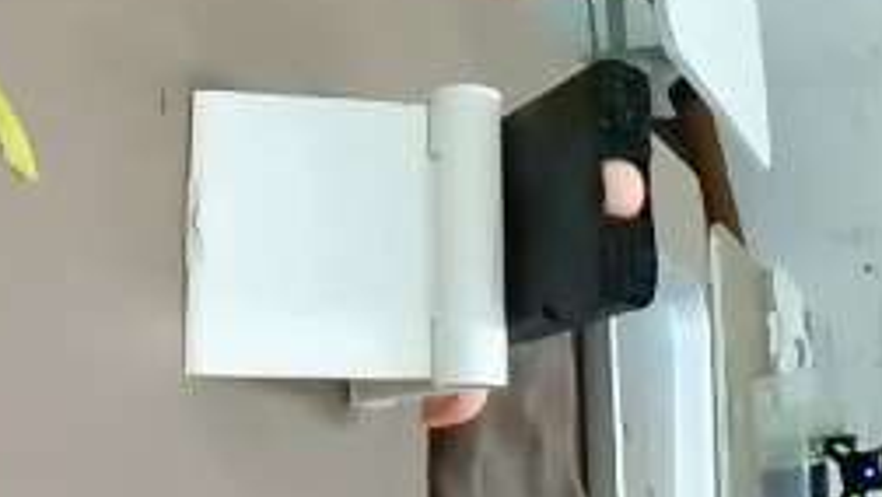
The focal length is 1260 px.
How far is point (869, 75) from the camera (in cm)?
383.8
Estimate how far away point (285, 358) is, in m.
0.433
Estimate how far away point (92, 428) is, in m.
0.382
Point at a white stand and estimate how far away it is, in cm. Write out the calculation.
Pixel: (344, 218)
Edges: (187, 249), (502, 241)
Span in the image = √((502 − 187)² + (249 − 241)²) = 315 px
True span ≈ 11.0 cm
Distance from the camera = focal length × true span / span in the image = 1260 × 11.0 / 315 = 44.0 cm
